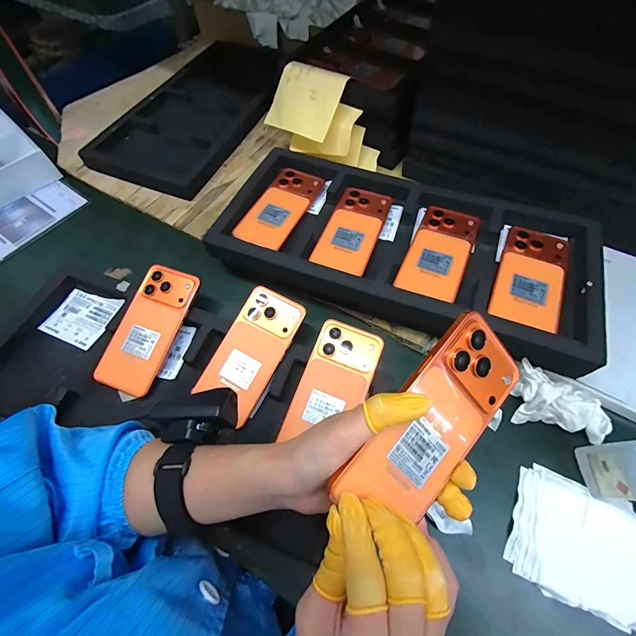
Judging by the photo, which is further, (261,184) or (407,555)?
(261,184)

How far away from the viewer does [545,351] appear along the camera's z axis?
35.3cm

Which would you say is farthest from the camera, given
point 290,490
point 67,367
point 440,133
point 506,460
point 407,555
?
point 440,133

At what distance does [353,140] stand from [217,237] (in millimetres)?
298

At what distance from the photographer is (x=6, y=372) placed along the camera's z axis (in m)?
0.398

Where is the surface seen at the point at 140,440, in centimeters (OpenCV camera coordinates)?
(-15.3, 10.6, 27.5)

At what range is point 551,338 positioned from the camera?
345mm

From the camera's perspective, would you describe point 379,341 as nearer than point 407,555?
No

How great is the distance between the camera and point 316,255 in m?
0.418

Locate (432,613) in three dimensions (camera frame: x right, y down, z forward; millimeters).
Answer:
(57, 147, 159)

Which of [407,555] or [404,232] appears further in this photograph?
[404,232]

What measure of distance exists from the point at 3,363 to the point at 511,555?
0.625 metres

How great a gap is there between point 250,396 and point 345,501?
202 millimetres

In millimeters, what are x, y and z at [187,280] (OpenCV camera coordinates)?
(-170, -49, 415)

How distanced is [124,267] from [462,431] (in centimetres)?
51.9

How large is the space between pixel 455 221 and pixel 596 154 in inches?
7.67

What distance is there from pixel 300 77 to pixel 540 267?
47.4 cm

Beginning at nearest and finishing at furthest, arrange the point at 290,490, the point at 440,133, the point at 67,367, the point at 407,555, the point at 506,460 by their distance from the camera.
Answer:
the point at 407,555 < the point at 290,490 < the point at 506,460 < the point at 67,367 < the point at 440,133

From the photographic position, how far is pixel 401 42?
24.50 inches

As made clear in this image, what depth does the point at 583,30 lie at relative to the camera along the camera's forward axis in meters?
0.356

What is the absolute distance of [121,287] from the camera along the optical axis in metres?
0.442

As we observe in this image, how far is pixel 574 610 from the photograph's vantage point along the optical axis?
11.88 inches

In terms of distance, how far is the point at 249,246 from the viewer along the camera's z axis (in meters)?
0.427
